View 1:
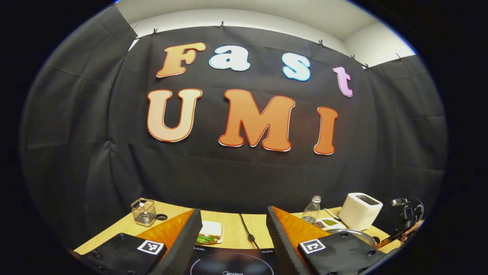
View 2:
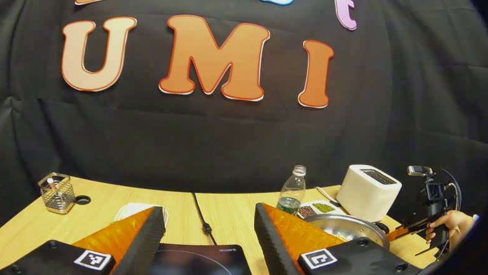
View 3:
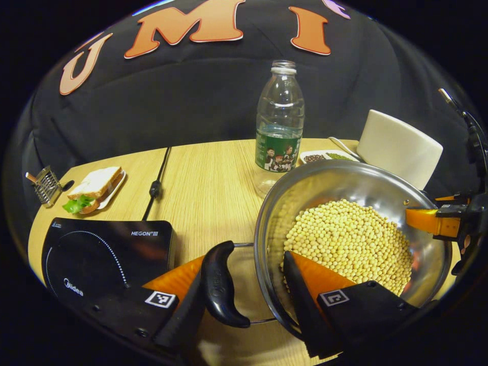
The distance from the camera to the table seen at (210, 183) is 298 mm.
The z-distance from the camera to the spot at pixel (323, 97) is 425 mm.
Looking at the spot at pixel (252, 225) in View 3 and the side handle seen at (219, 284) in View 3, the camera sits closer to the side handle seen at (219, 284) in View 3.
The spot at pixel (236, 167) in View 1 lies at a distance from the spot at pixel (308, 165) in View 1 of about 388 mm.
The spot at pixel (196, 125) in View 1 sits 682 mm from the camera.
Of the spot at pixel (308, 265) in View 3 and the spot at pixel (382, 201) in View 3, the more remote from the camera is the spot at pixel (382, 201) in View 3.
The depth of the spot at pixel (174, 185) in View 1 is 688 mm.
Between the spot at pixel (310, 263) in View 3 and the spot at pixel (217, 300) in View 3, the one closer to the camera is the spot at pixel (217, 300) in View 3.
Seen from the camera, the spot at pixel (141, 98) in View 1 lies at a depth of 674 mm.
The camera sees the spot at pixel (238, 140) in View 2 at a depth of 740 mm.
